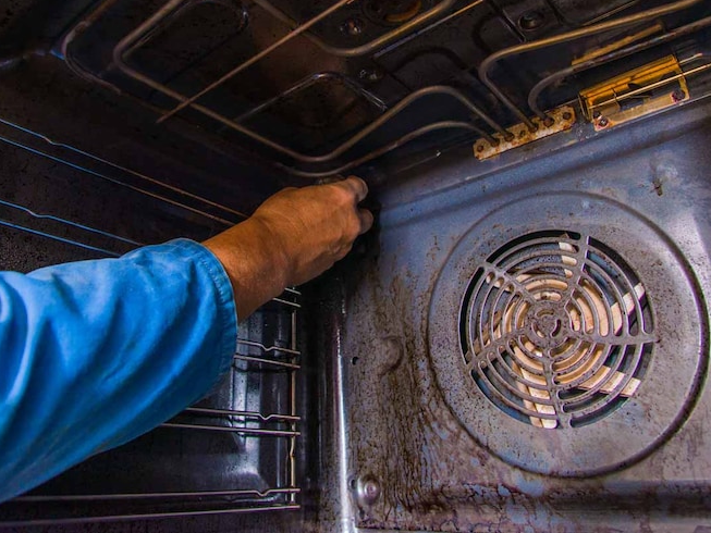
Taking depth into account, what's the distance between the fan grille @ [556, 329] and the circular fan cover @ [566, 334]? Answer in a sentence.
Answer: Measured point to point, the fan grille @ [556, 329] and the circular fan cover @ [566, 334] are 0.008 meters apart.
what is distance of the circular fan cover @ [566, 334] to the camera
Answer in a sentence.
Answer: Looking through the camera, the circular fan cover @ [566, 334] is about 0.497 meters away.
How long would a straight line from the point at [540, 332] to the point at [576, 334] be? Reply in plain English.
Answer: Straight-line distance, the point at [540, 332] to the point at [576, 334]: 0.026 meters.
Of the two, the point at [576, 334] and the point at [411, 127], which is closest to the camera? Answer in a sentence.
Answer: Looking at the point at [576, 334] and the point at [411, 127], what sits nearer the lens is the point at [576, 334].
